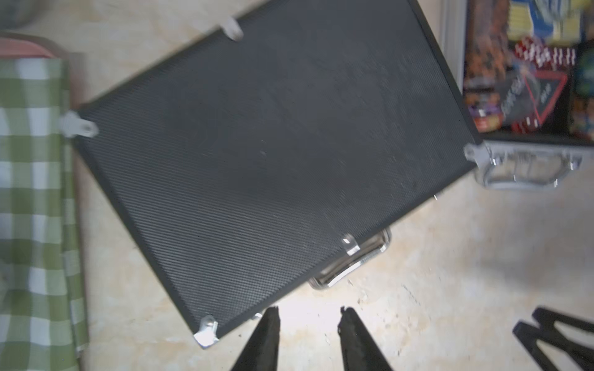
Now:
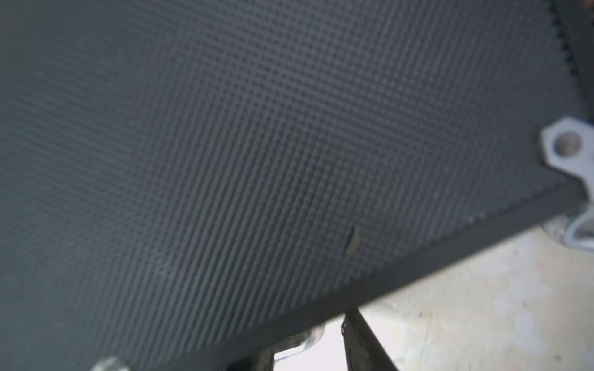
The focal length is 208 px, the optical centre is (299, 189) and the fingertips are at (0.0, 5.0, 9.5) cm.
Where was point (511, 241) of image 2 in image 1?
[461, 181]
